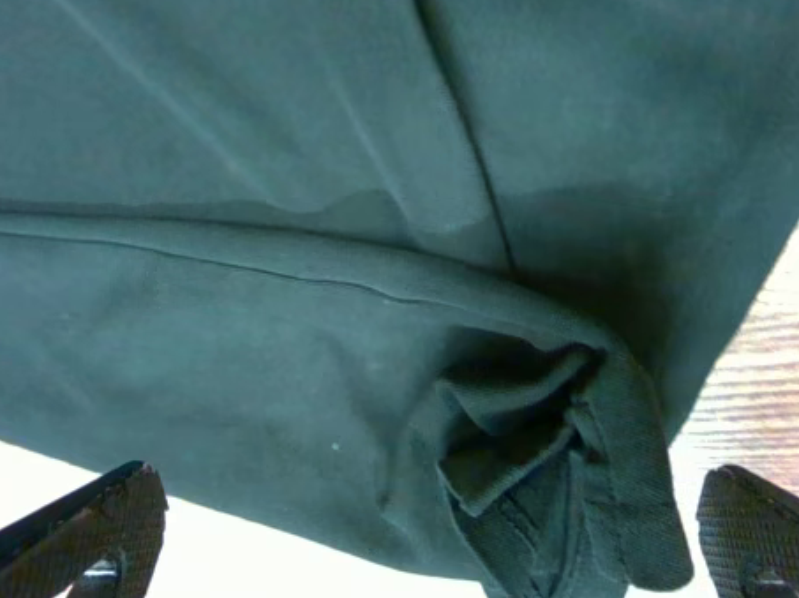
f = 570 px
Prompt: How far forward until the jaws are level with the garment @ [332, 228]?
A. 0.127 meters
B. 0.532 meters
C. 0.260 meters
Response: A

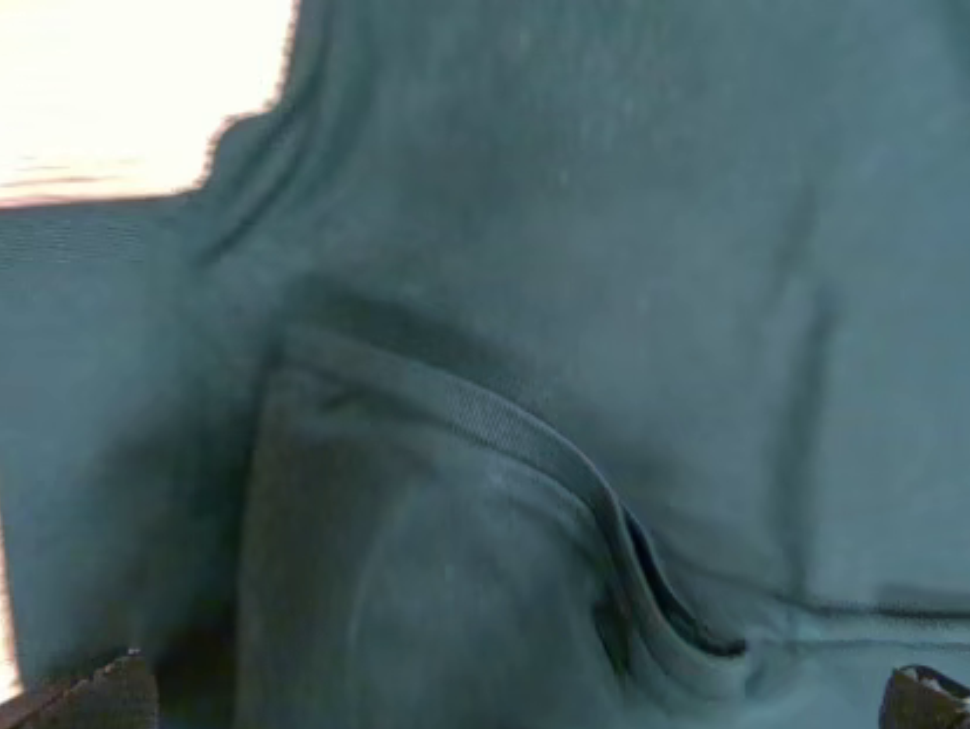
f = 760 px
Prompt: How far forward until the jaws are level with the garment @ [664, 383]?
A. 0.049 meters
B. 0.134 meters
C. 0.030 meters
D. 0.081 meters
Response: B

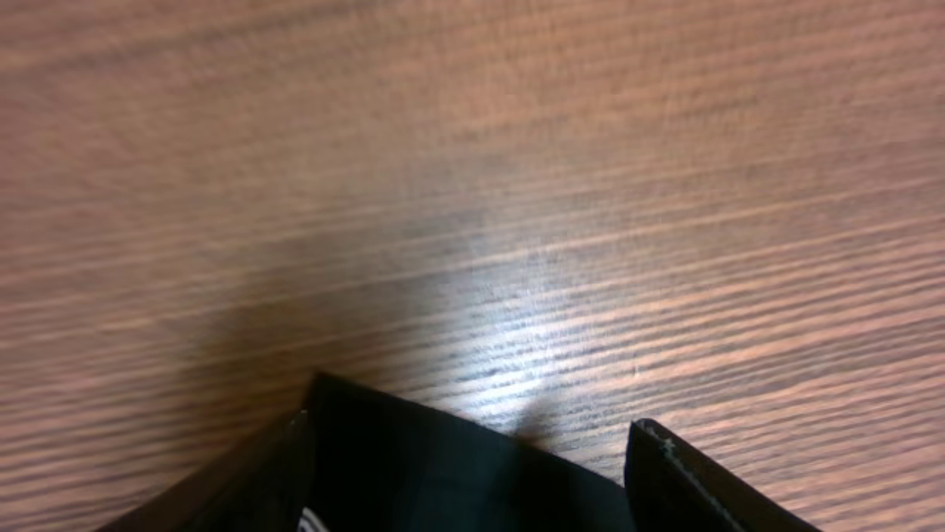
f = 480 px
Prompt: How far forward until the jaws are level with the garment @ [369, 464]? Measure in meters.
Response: 0.019 meters

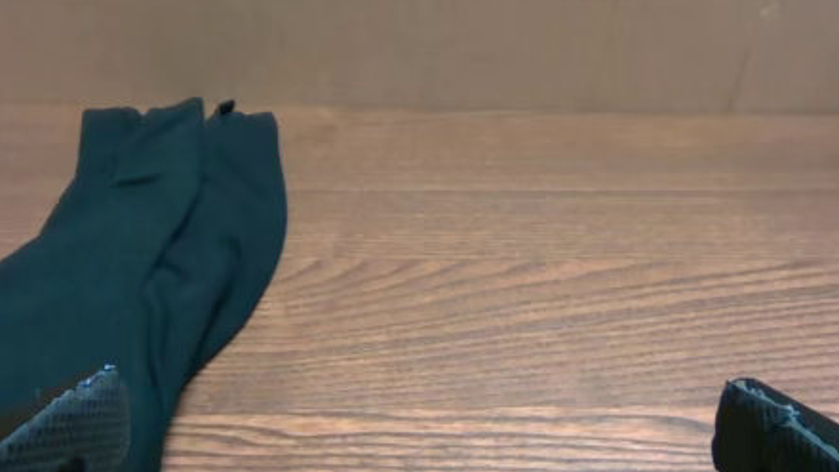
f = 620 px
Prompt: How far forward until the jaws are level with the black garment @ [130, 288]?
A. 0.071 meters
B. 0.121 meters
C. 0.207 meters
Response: C

